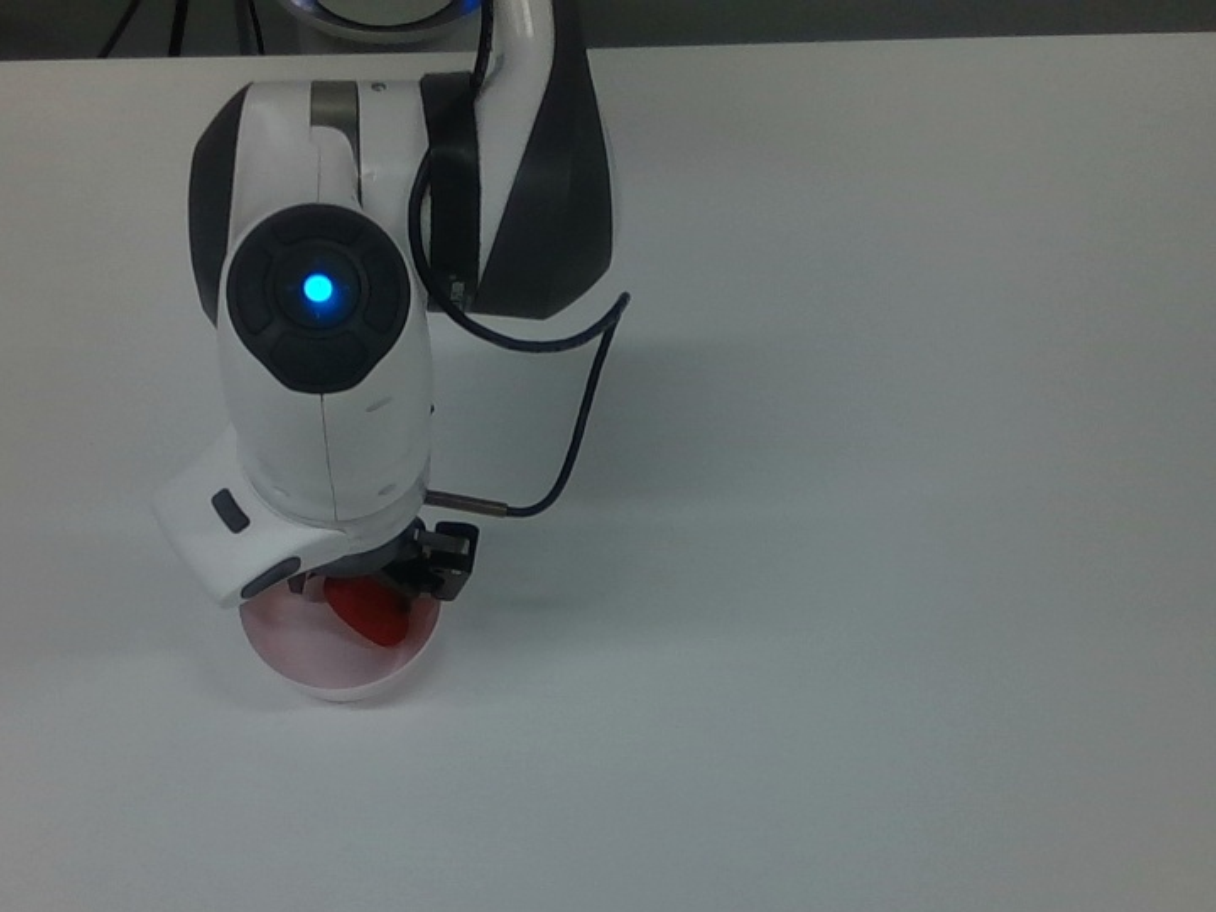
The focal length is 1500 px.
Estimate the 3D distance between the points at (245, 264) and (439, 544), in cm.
26.5
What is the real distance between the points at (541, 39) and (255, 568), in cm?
25.9
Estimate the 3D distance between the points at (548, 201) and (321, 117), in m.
0.099
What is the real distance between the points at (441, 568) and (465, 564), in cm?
1.5
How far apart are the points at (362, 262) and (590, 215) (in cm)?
11.7
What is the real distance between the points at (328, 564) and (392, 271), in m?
0.219
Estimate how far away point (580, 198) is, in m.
0.623
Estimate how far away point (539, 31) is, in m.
0.629
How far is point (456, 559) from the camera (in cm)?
79.8
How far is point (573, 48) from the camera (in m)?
0.632
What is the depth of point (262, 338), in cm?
55.6
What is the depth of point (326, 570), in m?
0.757
